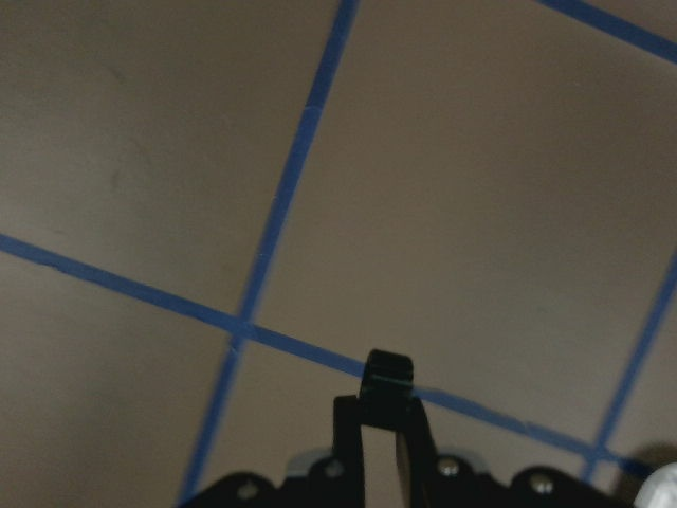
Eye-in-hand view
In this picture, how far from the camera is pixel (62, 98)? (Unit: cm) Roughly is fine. 27 centimeters from the camera.
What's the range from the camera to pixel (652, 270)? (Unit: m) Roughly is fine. The depth is 0.30 meters.
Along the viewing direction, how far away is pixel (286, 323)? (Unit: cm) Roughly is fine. Depth: 30 centimeters.
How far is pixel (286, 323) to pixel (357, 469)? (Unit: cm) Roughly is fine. It's about 19 centimeters.
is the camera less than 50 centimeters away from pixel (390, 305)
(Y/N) Y
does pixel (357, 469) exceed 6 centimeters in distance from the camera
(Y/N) Y
